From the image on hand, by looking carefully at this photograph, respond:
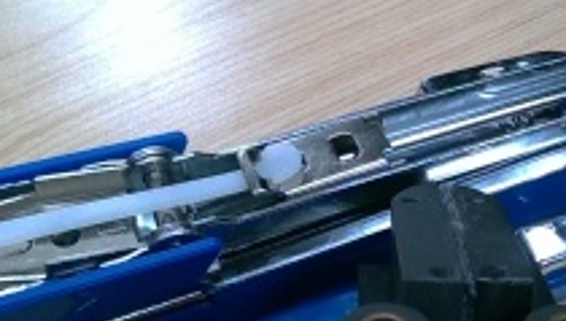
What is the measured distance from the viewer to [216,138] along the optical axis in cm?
14.8

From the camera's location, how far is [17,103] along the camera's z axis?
0.159 m

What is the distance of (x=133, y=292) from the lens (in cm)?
9.3

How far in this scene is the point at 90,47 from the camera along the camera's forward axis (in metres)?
0.172

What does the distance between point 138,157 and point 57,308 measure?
0.027m

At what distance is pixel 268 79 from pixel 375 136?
0.206ft

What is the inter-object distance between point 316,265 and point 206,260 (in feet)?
0.071

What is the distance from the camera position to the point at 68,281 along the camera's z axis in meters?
0.088

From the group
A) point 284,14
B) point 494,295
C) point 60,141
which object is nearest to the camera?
point 494,295

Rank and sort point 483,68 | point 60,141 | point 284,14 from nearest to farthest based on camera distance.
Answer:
point 483,68, point 60,141, point 284,14

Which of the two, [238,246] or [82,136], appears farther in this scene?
[82,136]

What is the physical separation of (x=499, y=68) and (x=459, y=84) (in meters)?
0.010

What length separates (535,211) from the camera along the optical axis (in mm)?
109

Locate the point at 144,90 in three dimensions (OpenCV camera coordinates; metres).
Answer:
(-0.034, -0.017, 0.160)

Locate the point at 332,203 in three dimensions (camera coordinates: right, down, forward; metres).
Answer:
(0.009, 0.008, 0.101)

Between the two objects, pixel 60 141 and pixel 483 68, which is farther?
pixel 60 141

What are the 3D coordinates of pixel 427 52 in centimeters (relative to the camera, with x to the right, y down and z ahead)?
(4.1, -3.1, 16.7)

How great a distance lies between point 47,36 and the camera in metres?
0.175

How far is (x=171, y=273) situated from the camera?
9.1 cm

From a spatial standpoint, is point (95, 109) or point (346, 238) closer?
point (346, 238)

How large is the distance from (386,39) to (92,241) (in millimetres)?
108

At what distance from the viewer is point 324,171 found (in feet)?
0.327
